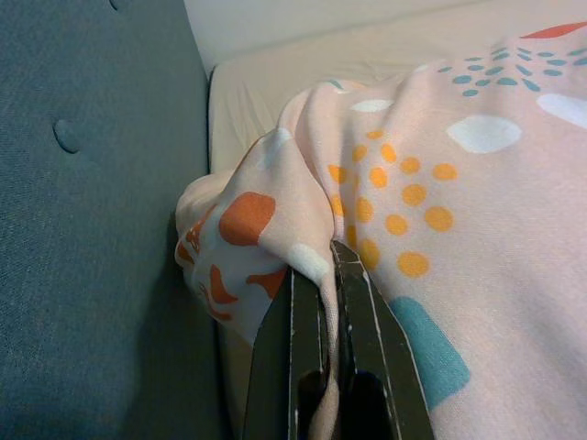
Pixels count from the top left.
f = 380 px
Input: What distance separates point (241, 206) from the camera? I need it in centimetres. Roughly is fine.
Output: approx. 11 centimetres
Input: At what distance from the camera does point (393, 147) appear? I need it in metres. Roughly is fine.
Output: approx. 0.13 metres
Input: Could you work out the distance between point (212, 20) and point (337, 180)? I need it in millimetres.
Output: approx. 864 millimetres
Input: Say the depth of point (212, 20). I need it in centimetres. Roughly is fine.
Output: approx. 84 centimetres
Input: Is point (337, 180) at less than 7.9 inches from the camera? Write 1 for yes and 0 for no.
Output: 1
